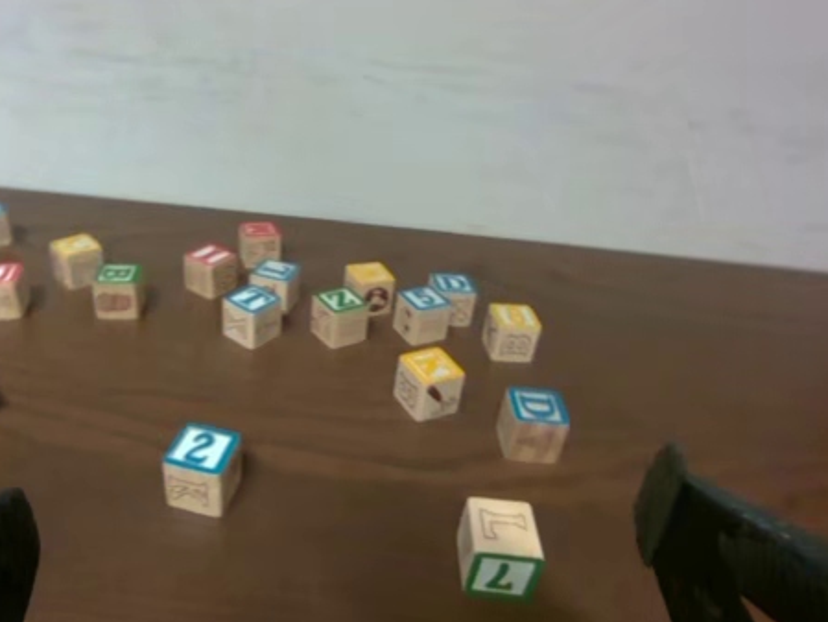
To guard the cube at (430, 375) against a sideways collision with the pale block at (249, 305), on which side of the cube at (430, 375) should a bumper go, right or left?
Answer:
left
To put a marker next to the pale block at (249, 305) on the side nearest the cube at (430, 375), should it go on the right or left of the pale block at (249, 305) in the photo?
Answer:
right
